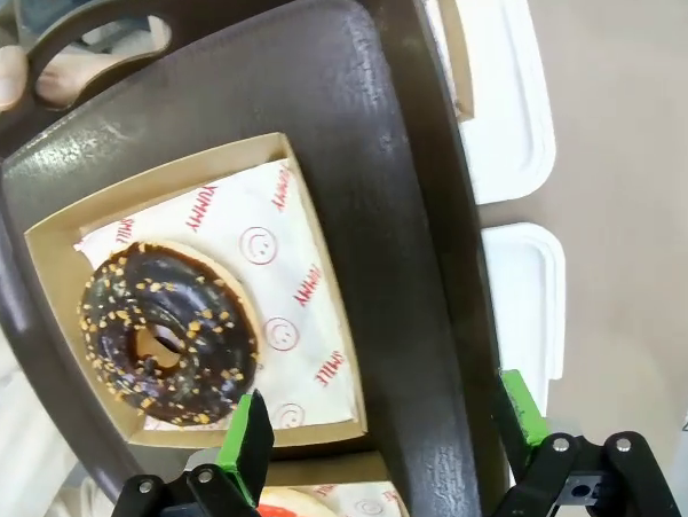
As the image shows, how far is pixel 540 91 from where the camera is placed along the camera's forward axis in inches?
12.36

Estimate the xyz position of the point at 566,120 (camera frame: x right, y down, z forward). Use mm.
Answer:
(211, -132, 342)

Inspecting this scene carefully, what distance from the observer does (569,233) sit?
37.7cm

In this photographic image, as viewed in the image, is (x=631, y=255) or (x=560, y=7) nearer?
(x=560, y=7)

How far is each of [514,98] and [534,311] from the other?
21.4 cm

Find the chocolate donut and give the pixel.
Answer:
(169,333)

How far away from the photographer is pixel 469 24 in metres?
0.317

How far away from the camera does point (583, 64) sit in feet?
1.053

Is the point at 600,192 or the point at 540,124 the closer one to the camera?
the point at 540,124

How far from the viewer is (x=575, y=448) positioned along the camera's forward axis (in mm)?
87

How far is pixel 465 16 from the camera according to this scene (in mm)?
315

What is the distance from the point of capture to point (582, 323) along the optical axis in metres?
0.407

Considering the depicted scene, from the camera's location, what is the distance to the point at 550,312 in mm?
382

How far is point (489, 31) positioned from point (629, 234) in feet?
0.826

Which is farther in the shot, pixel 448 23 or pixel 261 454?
pixel 448 23

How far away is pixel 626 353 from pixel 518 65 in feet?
1.162

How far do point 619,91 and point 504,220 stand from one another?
0.184 metres

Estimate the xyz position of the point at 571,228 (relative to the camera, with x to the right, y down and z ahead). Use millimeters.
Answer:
(230, -31, 375)
